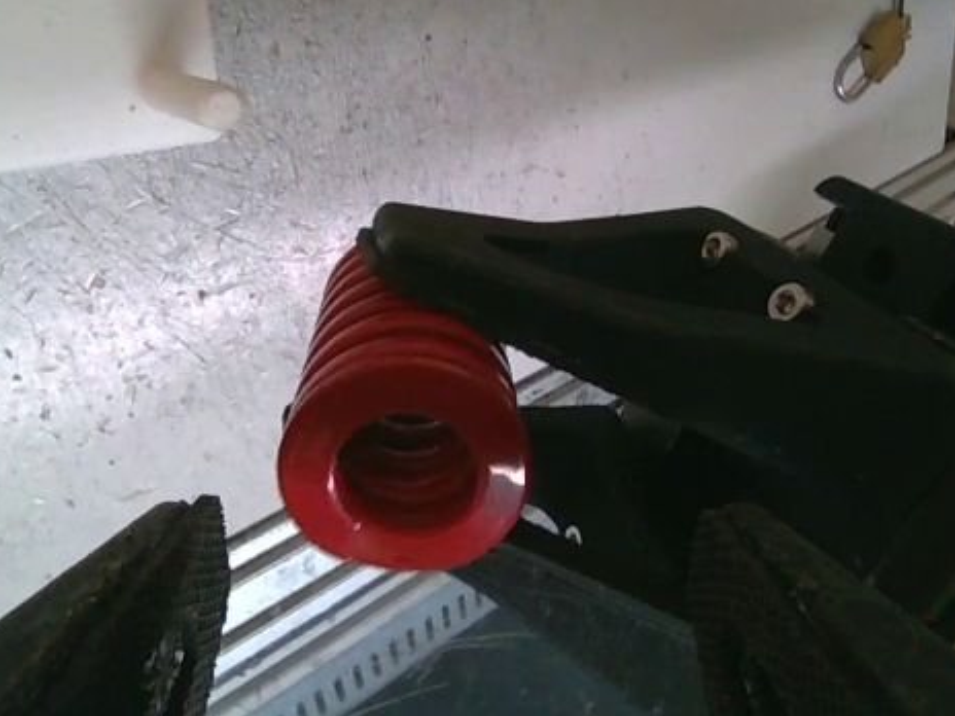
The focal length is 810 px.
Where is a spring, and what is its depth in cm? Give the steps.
Position in the image: (402, 457)
Opposite edges: (373, 565), (448, 316)
Size in pixels = √((448 − 373)² + (565 − 316)²) = 260 px
Real size ≈ 3.2 cm
Depth = focal length × real size / size in pixels = 810 × 3.2 / 260 = 10.0 cm
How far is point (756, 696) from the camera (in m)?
0.082
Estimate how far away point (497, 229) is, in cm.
12.0
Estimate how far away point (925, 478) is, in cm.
10.4
